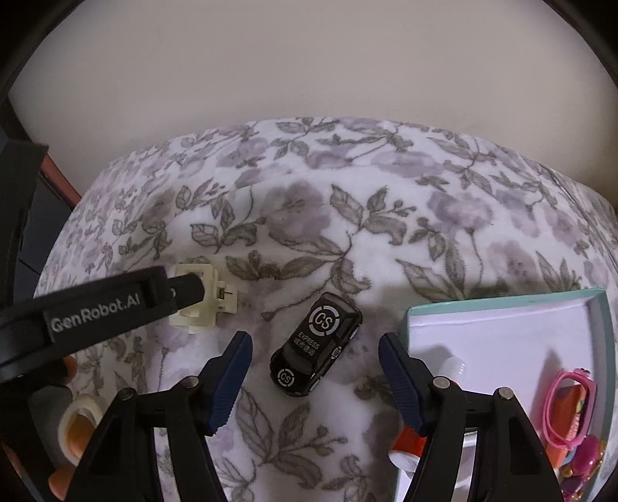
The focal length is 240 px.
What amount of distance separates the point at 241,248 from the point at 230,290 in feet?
0.13

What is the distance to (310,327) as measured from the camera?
0.13 meters

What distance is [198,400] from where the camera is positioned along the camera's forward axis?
0.07 m

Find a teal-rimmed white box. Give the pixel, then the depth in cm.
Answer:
[502,301], 11.7 cm

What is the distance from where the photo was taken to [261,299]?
0.17m

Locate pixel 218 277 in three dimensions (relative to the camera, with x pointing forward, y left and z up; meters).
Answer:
(0.188, 0.079, -0.005)

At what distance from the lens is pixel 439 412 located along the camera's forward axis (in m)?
0.05

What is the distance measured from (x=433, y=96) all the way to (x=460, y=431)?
338 millimetres

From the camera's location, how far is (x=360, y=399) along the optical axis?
0.435 feet

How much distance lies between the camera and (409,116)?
0.25 metres

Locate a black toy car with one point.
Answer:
[317,344]

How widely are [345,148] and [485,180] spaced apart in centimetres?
16.0

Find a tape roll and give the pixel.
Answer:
(79, 419)

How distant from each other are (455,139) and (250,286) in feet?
0.97

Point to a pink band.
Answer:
(566,409)

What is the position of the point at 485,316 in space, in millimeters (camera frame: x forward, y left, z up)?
(133, -120, -31)

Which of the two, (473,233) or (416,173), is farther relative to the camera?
(416,173)

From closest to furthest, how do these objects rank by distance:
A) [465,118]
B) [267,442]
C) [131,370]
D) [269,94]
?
[267,442] → [131,370] → [465,118] → [269,94]

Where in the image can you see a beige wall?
(309, 70)

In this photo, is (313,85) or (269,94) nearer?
(313,85)

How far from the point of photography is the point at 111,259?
0.784ft

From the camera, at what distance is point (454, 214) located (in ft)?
0.59
